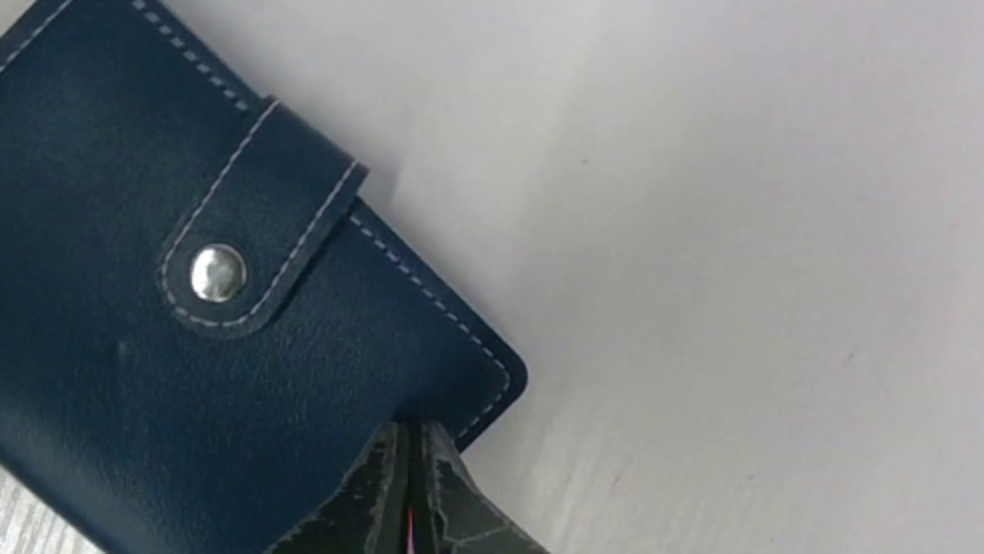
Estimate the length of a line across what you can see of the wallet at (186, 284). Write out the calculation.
Actual size ≈ 7.8 cm
Endpoints: (24, 481), (315, 130)
Size in pixels = √((315 − 24)² + (481 − 130)²) = 456 px
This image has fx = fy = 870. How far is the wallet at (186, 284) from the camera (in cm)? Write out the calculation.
Distance = focal length × actual size ÷ size in pixels = 870 × 7.8 ÷ 456 = 14.9 cm
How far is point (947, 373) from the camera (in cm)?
16.3
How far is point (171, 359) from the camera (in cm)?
14.8
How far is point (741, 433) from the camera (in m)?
0.163
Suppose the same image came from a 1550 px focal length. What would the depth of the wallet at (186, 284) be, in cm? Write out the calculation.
Distance = focal length × actual size ÷ size in pixels = 1550 × 7.8 ÷ 456 = 26.5 cm
